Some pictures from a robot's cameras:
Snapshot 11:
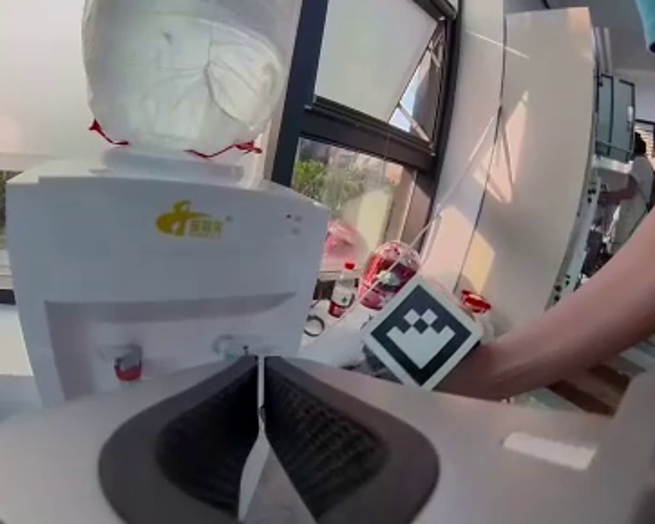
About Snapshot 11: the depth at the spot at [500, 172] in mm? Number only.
1157
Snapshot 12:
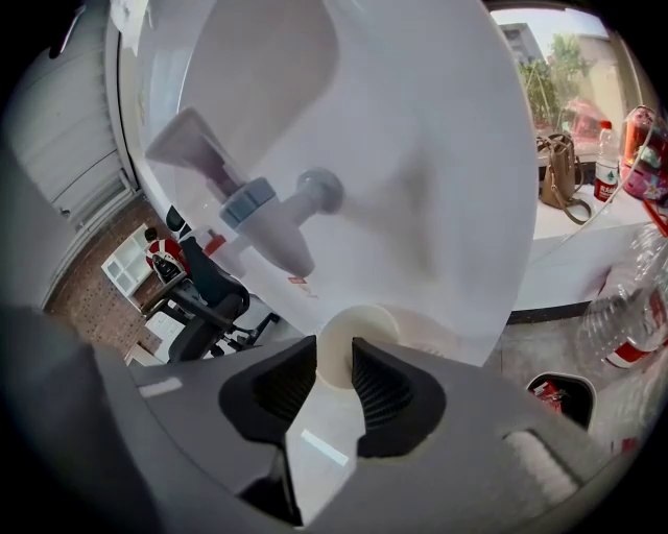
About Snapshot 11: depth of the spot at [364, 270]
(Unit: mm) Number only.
1249
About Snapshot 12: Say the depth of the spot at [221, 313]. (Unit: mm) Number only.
644
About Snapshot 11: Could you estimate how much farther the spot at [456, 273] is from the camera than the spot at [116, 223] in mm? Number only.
1188
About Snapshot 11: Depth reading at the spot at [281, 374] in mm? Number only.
94
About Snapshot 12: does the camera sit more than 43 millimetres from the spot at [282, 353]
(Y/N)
Y
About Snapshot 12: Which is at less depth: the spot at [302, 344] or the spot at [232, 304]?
spot at [302, 344]
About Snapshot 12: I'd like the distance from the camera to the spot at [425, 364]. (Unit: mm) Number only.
63
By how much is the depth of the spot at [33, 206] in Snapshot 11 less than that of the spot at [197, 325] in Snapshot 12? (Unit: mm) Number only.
438
